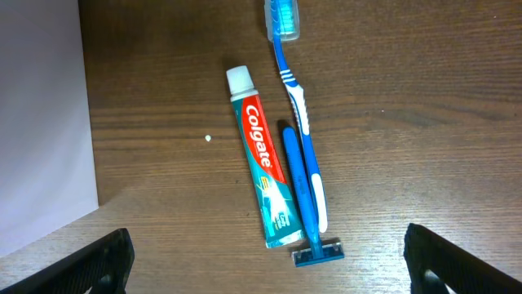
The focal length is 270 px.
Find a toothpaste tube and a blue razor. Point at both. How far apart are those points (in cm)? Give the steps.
Toothpaste tube: at (281, 221), depth ≈ 20.9 cm
Blue razor: at (320, 253), depth ≈ 21.4 cm
Difference in the image plane ≈ 4.2 cm
Depth difference = 21.4 - 20.9 = 0.5 cm
Total distance = √(difference in the image plane² + depth difference²) = √(4.2² + 0.5²) = 4.2 cm
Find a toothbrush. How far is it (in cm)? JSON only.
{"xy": [287, 31], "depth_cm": 19.2}
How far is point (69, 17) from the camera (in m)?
0.206
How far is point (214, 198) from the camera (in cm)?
22.6
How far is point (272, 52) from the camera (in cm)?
20.8
